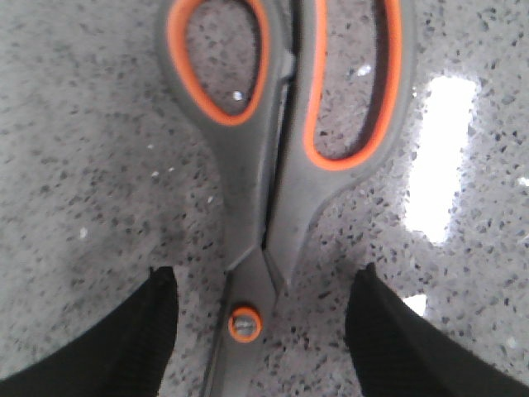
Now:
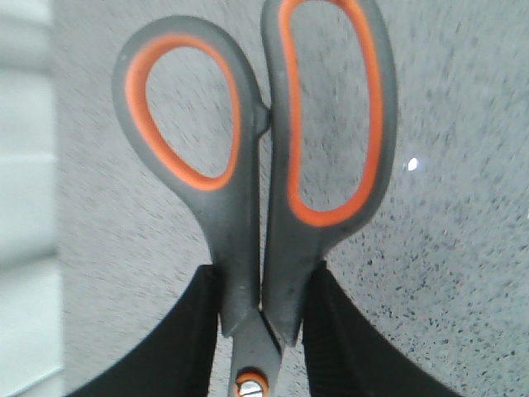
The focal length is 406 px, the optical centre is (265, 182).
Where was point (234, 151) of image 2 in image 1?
moved
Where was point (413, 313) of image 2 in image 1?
hidden
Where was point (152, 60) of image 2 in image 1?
moved
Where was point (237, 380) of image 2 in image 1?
moved
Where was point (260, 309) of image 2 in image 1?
moved
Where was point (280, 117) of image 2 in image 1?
moved
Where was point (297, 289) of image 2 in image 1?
moved
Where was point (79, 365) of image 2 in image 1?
out of view
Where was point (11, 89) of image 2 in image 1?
out of view
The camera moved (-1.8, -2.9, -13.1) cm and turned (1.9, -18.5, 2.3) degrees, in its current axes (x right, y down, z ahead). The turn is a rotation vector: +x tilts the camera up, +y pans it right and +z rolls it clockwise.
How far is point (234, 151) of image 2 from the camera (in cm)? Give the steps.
Match in image 1: it moved, so can't triangulate
Depth by eye ≈ 10.8 cm
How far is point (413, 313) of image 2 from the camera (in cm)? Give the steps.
Match in image 1: hidden, so can't triangulate
Depth by eye ≈ 24.5 cm
